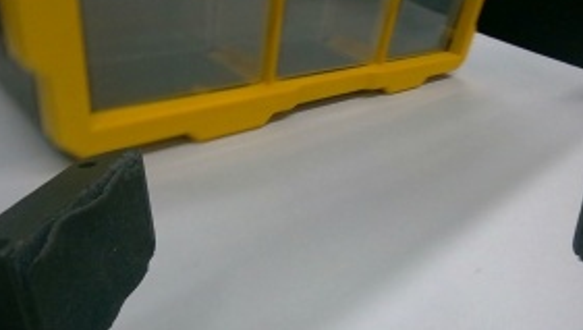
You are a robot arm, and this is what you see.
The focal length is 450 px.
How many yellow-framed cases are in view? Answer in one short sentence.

There is one yellow-framed case in view.

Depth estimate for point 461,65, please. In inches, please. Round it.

20

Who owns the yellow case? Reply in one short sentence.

The photo can't show who owns the yellow case.

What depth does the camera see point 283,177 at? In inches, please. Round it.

10

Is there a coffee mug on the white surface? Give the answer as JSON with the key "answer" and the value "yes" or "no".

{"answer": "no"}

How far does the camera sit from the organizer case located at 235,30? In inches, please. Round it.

11

